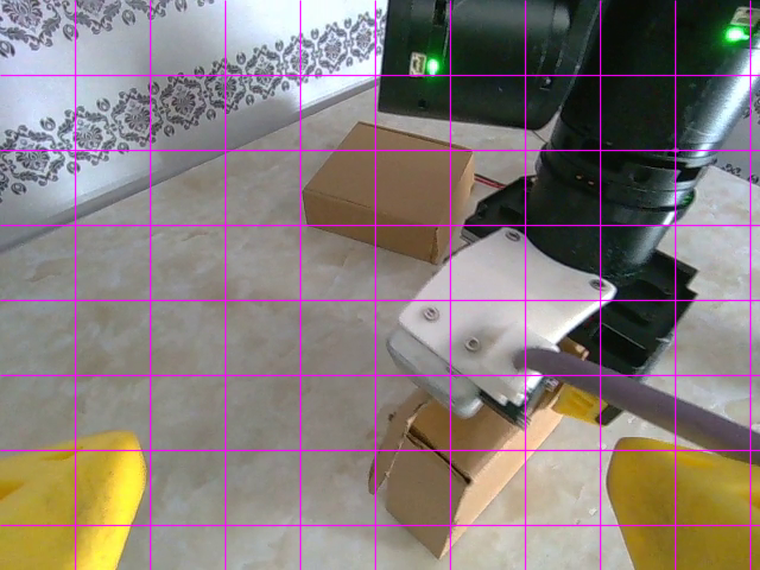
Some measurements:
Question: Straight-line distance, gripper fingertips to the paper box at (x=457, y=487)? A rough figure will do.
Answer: 149 mm.

